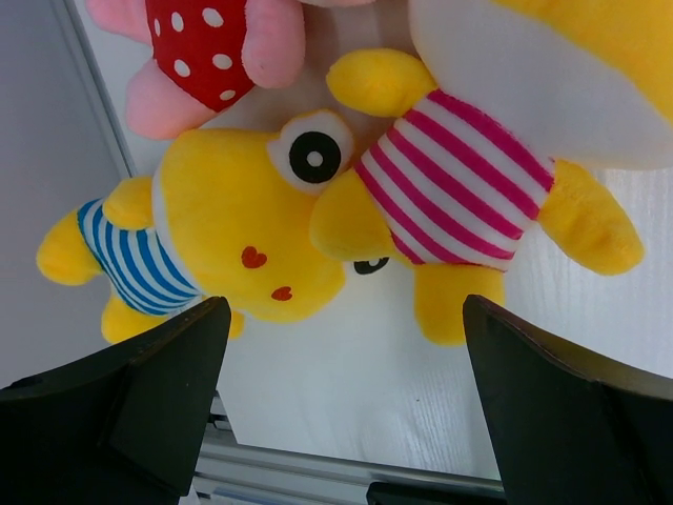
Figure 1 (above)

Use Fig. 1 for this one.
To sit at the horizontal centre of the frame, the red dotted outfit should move right.
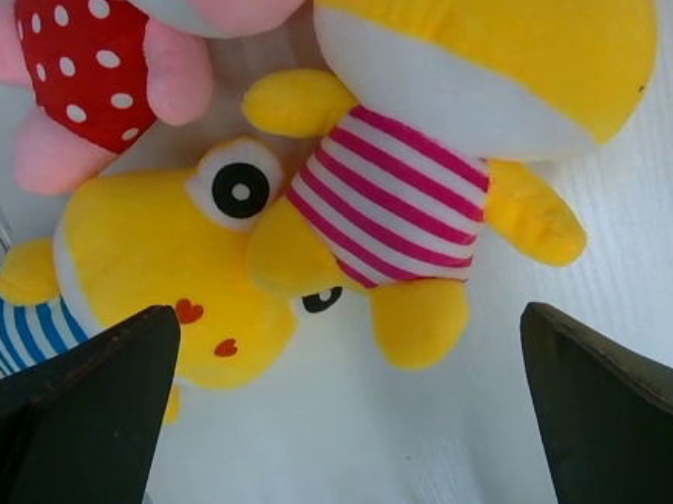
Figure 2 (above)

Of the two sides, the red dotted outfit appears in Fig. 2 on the left.
